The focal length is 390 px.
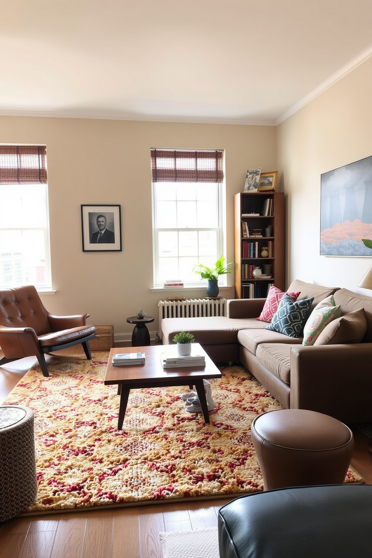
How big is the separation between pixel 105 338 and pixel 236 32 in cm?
355

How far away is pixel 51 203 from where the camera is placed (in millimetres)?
5066

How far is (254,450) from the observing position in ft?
7.73

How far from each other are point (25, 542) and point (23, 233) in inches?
163

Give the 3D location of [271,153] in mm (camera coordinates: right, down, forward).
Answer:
(1219, -1792, 5520)

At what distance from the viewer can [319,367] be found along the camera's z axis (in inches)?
99.3

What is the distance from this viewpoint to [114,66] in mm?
3678

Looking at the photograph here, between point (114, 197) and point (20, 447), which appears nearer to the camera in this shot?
point (20, 447)

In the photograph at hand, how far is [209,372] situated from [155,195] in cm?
330

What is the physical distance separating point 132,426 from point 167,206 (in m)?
3.43

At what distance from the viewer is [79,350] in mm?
4926

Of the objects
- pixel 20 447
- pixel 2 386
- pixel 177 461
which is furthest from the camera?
pixel 2 386

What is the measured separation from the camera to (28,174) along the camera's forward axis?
16.4ft

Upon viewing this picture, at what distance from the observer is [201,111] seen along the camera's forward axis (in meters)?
5.02

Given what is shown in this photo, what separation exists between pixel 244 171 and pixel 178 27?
8.61 feet

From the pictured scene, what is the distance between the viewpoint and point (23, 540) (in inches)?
66.8

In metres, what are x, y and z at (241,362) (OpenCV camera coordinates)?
(0.57, 0.86, 3.98)

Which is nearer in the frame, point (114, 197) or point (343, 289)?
point (343, 289)

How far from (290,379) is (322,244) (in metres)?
2.09

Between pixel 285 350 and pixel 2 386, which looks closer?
pixel 285 350

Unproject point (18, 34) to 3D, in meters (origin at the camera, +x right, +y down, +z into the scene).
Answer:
(-1.34, -1.96, 3.09)

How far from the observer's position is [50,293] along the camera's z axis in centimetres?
511

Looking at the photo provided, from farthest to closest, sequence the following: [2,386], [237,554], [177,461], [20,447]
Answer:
[2,386]
[177,461]
[20,447]
[237,554]
